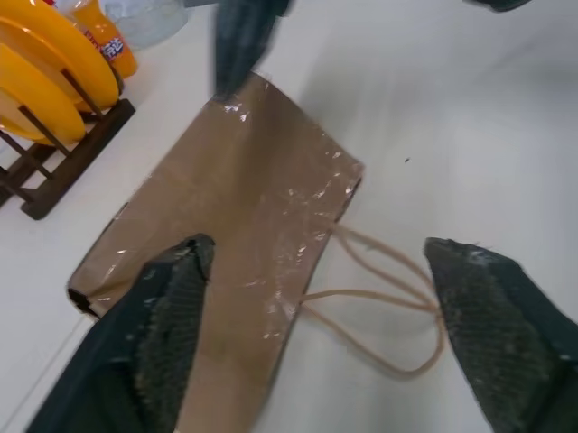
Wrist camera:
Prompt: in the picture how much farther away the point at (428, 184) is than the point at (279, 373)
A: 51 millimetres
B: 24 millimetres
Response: A

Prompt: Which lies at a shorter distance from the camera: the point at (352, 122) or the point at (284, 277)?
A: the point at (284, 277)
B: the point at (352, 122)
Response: A

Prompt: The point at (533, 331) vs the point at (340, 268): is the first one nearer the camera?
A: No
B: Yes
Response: B

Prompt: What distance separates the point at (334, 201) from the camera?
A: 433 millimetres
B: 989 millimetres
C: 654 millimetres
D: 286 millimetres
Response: D

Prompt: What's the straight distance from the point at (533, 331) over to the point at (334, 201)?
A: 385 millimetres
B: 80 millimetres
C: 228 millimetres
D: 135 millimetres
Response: C

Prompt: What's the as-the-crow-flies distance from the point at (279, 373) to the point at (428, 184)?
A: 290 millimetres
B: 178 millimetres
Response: B

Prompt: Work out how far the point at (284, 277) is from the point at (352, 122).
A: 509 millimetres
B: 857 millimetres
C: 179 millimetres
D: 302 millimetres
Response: C

